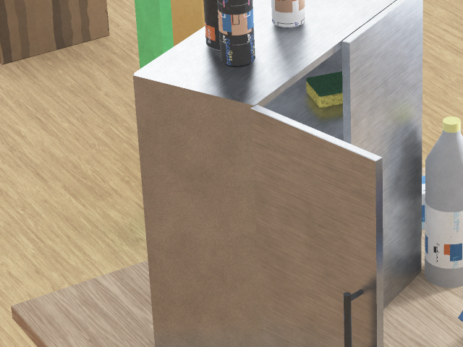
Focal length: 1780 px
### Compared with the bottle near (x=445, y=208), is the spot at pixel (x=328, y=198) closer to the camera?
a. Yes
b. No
a

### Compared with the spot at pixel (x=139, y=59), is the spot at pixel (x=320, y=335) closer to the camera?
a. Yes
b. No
a

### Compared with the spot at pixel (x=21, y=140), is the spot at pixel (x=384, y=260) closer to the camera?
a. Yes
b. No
a

